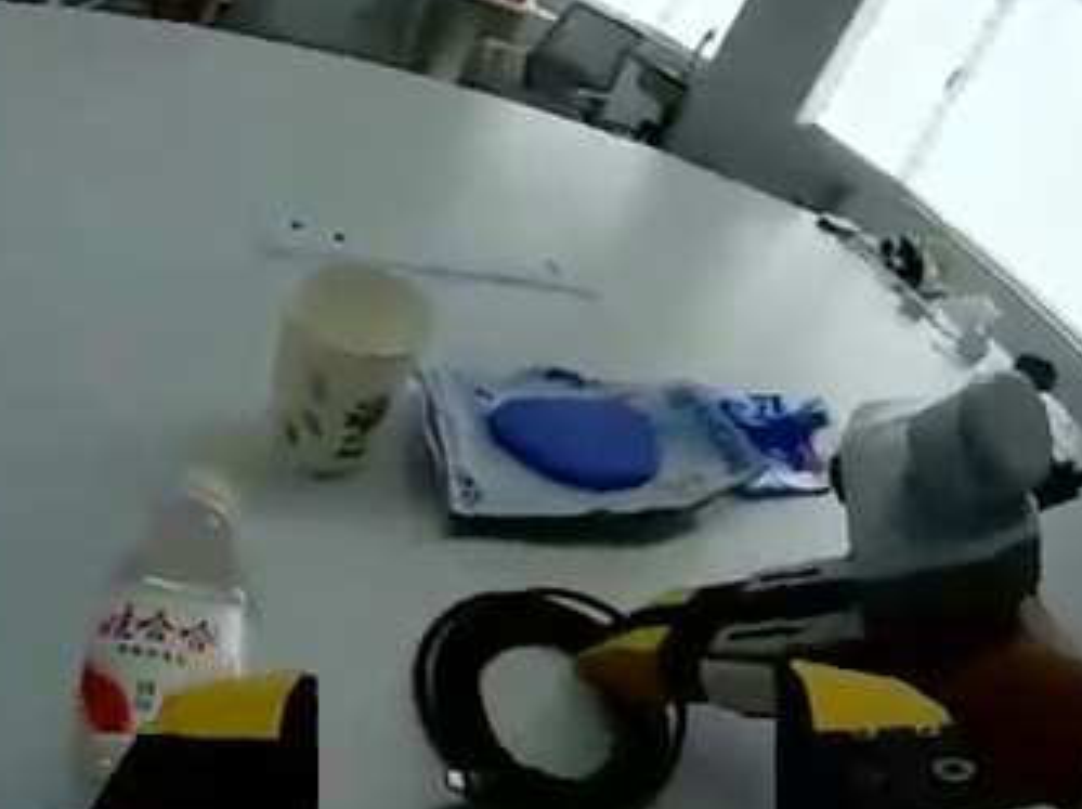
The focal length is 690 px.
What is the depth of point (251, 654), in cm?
21.8
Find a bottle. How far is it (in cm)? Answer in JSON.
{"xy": [170, 628], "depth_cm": 16.0}
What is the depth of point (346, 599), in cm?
25.8
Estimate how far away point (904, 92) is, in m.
2.323
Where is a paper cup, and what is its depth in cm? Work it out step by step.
Position in the image: (355, 320)
Edges: (292, 453), (383, 270)
Apparent span = sqrt((383 - 292)^2 + (453 - 270)^2) = 204 px
Real span ≈ 9.4 cm
Distance from the camera = focal length * real span / apparent span = 690 * 9.4 / 204 = 31.8 cm
